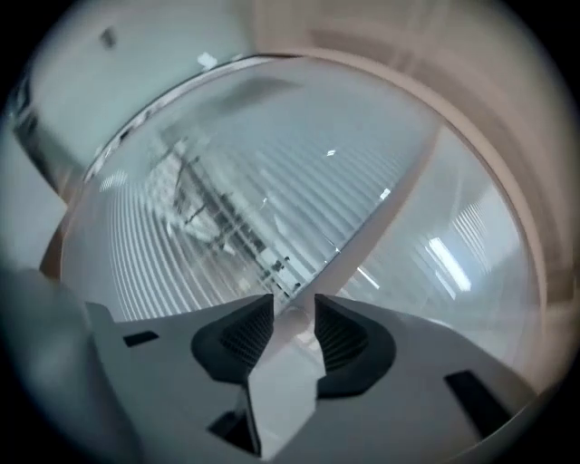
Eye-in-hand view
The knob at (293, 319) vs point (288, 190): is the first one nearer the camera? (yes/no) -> yes
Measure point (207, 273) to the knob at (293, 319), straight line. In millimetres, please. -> approx 155 millimetres
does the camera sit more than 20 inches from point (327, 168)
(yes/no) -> no
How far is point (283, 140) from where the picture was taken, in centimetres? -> Roughly 29.0 centimetres from the viewpoint.
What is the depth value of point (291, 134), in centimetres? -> About 29.7 centimetres from the camera.
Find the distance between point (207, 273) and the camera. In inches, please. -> 7.9 inches, roughly.
